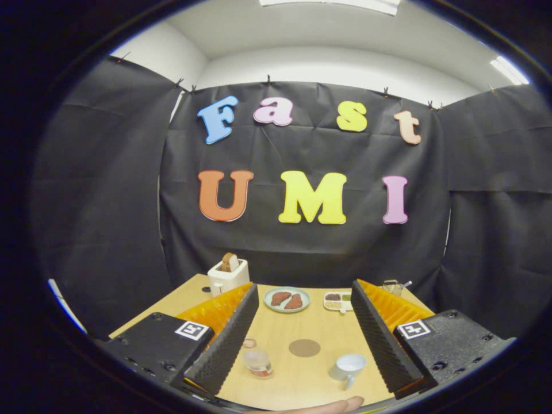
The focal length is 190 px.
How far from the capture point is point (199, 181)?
103.2cm

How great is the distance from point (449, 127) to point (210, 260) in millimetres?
1852

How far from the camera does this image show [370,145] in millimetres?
939

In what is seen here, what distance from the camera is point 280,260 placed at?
94.9 centimetres

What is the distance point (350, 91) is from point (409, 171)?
2.354 feet

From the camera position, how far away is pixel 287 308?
0.650 meters

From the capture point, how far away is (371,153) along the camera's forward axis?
3.070 feet

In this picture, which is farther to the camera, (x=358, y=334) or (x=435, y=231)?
(x=435, y=231)

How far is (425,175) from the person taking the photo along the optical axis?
87.6 cm

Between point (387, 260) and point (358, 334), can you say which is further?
point (387, 260)

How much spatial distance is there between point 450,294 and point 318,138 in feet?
4.634

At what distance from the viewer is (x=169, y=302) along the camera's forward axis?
2.075ft

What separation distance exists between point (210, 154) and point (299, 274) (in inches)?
36.47

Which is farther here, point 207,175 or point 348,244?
point 207,175

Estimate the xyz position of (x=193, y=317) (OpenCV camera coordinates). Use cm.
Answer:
(-5.1, 7.1, 8.3)

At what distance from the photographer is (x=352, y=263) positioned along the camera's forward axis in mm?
916

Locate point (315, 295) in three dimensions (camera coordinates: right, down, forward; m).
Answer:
(0.171, 0.472, 0.774)

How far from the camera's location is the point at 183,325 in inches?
2.62

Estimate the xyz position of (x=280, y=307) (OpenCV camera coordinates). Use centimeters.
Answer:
(0.5, 46.4, 66.4)

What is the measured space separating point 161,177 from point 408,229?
1525 mm

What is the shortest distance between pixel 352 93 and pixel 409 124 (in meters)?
0.445
